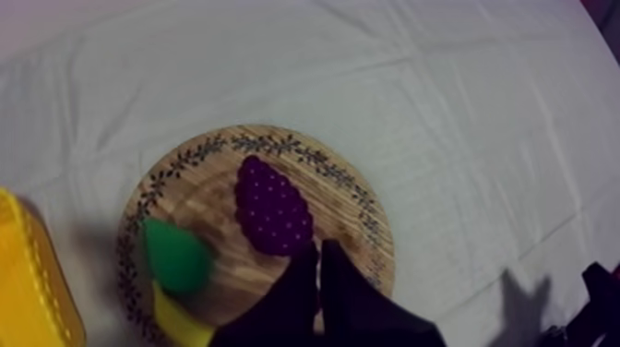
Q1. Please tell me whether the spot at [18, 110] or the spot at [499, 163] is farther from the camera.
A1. spot at [499, 163]

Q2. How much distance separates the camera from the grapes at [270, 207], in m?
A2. 0.365

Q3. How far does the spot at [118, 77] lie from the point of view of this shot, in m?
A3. 0.412

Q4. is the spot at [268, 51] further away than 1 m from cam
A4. No

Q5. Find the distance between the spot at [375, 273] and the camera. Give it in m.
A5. 0.411

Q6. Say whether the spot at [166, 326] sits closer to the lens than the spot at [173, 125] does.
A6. Yes

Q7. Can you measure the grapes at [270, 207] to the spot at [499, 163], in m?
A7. 0.365

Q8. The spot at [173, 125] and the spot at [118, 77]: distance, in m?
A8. 0.110

